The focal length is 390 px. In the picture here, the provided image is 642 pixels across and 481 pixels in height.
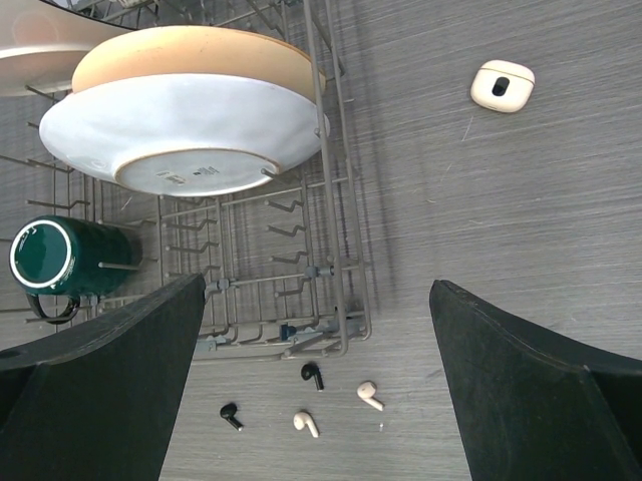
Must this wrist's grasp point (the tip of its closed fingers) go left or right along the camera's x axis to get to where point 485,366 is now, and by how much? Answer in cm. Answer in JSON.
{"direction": "right", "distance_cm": 4.4}

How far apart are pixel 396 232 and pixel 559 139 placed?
17.6 centimetres

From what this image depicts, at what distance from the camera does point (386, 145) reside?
42.1 centimetres

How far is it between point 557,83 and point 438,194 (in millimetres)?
153

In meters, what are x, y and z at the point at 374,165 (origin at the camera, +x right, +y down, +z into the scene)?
(0.056, -0.080, 0.423)

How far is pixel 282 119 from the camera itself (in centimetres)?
26.9

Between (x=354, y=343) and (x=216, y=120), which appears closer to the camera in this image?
(x=216, y=120)

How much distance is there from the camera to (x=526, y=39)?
388mm

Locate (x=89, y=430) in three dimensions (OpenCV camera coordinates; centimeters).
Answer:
(-4.6, 3.8, 7.7)

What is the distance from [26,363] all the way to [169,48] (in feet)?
0.72

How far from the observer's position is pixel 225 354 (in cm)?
45.5

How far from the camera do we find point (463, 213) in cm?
38.9

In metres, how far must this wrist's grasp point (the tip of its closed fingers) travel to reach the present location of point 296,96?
0.16

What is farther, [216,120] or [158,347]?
[216,120]

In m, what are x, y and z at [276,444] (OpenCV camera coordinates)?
(-0.050, 0.222, 0.424)

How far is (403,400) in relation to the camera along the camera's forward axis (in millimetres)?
389

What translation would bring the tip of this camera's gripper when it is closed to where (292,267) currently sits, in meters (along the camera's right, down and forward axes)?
(-0.031, 0.012, 0.290)

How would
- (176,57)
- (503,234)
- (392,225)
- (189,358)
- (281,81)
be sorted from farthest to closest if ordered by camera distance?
(392,225) → (503,234) → (281,81) → (176,57) → (189,358)

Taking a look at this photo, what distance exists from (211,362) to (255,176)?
223 mm

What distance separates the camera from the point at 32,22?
0.31 m

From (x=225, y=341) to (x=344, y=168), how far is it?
8.56 inches

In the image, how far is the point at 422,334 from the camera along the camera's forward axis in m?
0.39

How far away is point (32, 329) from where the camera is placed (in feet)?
1.82

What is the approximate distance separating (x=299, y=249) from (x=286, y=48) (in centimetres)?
21.9

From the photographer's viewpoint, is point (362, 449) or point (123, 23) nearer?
point (362, 449)

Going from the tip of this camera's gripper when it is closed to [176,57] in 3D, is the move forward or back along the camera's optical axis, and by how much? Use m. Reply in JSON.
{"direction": "forward", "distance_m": 0.079}

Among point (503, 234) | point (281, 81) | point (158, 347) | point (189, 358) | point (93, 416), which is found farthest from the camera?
point (503, 234)
